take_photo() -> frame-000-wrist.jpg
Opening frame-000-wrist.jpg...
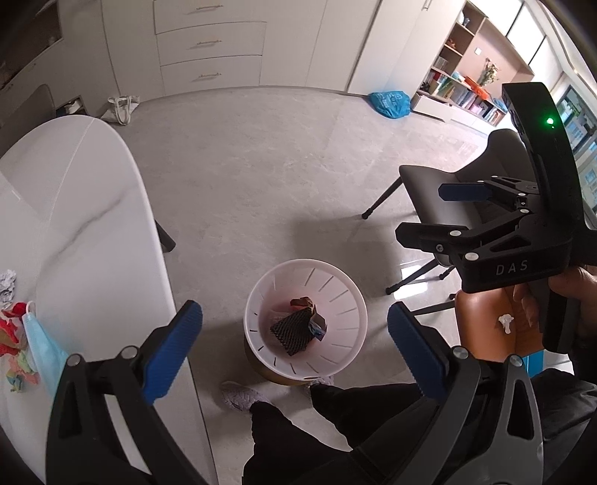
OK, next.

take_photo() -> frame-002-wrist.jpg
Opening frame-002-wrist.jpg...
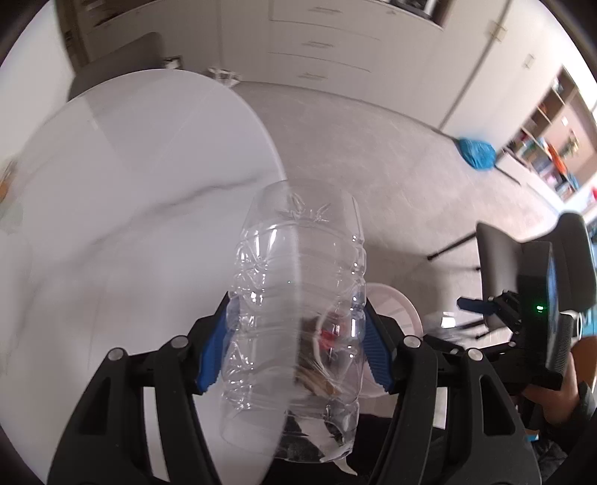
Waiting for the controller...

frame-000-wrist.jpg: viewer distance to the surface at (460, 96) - 179.8 cm
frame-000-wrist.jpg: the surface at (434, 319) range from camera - 104.3 cm
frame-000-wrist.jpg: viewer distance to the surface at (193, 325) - 10.3 cm
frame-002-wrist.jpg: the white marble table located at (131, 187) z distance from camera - 28.1 cm
